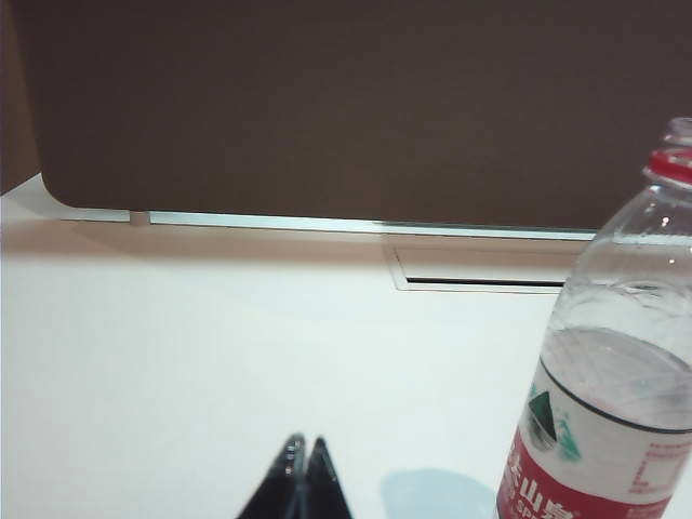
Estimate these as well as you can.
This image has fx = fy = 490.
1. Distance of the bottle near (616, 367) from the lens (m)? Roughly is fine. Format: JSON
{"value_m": 0.17}
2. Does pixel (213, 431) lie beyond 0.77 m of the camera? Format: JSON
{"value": false}
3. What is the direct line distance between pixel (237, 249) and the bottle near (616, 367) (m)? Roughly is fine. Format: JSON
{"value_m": 0.47}
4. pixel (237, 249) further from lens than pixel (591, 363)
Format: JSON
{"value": true}
